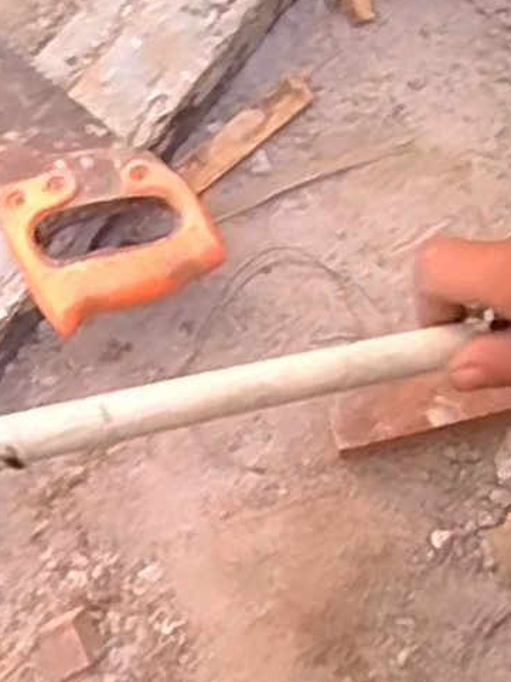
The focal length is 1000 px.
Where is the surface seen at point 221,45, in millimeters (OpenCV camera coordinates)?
(-24, -203, 673)

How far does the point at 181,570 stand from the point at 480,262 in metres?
0.379

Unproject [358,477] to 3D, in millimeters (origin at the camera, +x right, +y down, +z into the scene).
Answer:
(66, 85, 648)

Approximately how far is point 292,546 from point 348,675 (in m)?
0.081

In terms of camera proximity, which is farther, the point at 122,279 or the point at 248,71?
the point at 248,71

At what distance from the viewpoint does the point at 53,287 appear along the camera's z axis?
603 mm

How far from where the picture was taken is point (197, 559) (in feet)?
2.119

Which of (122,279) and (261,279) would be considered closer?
(122,279)

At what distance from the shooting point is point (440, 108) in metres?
0.721

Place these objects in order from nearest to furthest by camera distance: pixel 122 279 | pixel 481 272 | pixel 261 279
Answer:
pixel 481 272 → pixel 122 279 → pixel 261 279

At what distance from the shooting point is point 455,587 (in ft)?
2.101

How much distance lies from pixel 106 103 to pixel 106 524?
0.272 metres

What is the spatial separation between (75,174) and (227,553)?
9.98 inches

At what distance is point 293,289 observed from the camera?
686mm

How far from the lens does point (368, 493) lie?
2.122 ft

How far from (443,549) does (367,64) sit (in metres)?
0.354

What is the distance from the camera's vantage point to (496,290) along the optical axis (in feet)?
1.064

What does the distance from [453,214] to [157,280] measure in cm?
22.4

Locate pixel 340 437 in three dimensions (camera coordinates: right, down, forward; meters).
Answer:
(0.053, 0.059, 0.627)

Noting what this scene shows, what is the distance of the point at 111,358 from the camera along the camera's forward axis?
67.3 cm

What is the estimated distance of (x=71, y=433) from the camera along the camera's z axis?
322 mm

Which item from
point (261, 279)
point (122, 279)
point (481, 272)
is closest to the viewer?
point (481, 272)
